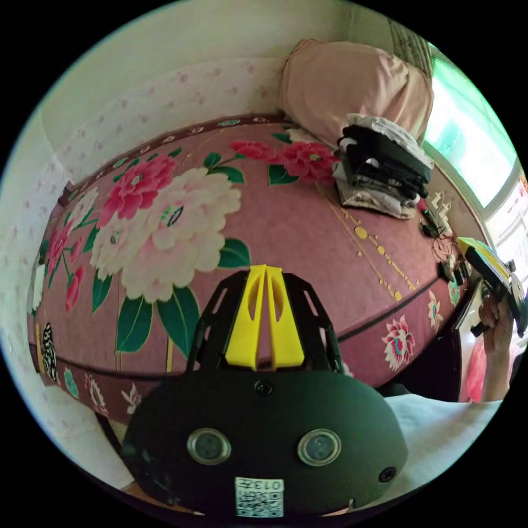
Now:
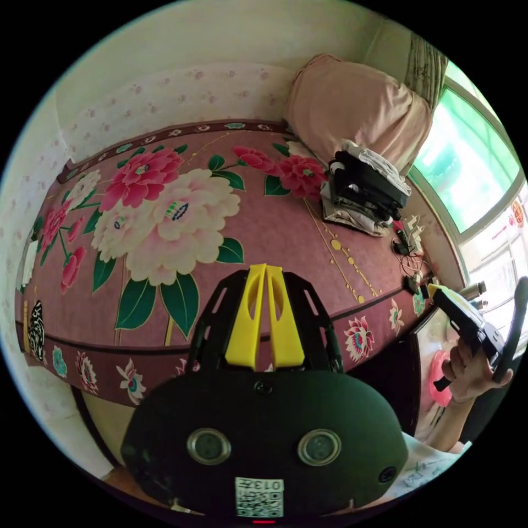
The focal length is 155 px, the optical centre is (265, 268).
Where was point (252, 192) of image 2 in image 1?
[255, 184]
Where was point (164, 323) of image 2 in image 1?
[164, 345]
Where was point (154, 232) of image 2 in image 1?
[148, 242]
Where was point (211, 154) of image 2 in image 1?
[206, 152]
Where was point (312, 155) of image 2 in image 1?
[317, 139]
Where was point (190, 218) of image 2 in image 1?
[186, 222]
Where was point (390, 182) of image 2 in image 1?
[410, 153]
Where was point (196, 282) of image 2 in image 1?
[195, 295]
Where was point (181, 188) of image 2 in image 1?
[175, 191]
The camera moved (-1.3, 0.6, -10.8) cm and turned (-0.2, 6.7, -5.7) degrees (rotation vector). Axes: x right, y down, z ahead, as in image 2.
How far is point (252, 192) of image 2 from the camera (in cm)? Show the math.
Same point in image 1: (255, 184)
Lens distortion: too large to triangulate
Depth: about 67.5 cm
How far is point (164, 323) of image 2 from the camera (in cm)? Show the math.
Same point in image 1: (164, 345)
Lens distortion: too large to triangulate
Depth: about 39.9 cm
